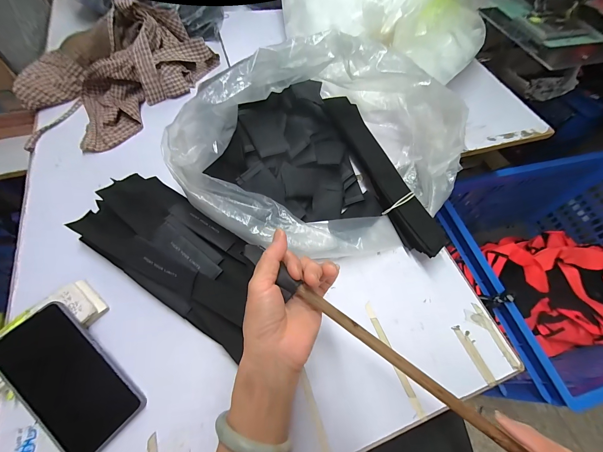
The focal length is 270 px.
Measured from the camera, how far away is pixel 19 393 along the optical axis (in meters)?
0.290

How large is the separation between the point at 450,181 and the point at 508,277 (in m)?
0.824

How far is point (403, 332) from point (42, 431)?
1.401 feet

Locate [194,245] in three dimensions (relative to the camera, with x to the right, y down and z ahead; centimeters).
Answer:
(-14.1, 2.6, 35.7)

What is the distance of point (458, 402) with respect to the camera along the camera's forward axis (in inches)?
9.69

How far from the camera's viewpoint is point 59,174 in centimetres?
45.2

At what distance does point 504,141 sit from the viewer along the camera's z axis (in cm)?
55.3

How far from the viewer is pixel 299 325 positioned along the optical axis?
0.809 ft

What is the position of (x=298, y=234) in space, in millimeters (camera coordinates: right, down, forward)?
(-5, 12, 376)

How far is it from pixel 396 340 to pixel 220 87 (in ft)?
1.331

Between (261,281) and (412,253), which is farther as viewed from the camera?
(412,253)

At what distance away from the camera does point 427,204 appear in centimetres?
44.4

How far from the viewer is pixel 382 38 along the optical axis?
478mm

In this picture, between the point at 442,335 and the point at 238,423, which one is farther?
the point at 442,335

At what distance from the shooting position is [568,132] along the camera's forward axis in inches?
48.30

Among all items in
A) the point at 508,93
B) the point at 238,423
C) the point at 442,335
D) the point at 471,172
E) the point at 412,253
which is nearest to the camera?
the point at 238,423

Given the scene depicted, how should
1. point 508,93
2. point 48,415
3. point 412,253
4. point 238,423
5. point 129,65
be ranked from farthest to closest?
point 508,93 → point 129,65 → point 412,253 → point 48,415 → point 238,423

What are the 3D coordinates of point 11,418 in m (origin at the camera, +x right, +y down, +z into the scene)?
(-0.312, 0.208, 0.291)

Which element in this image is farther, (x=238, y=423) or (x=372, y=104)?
(x=372, y=104)

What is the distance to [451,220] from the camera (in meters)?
0.817

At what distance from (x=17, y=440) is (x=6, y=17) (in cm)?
71.8

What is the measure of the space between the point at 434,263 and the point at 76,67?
0.758 meters

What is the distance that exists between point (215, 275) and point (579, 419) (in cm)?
141.7
